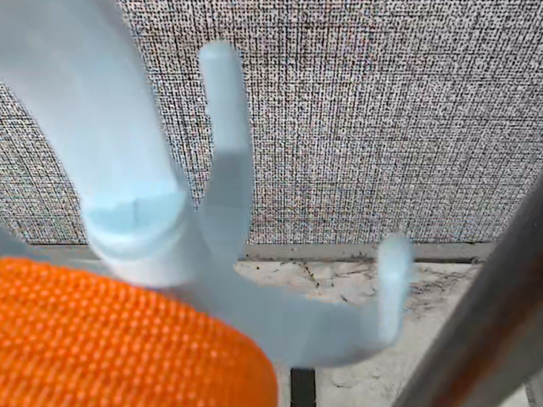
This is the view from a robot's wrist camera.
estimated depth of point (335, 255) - 0.64 m
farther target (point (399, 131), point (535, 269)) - Point (399, 131)
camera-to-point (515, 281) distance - 0.07 m
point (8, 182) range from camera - 0.57 m
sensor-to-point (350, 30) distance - 0.42 m
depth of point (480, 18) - 0.41 m
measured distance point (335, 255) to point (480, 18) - 0.32 m
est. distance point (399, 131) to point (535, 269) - 0.46 m
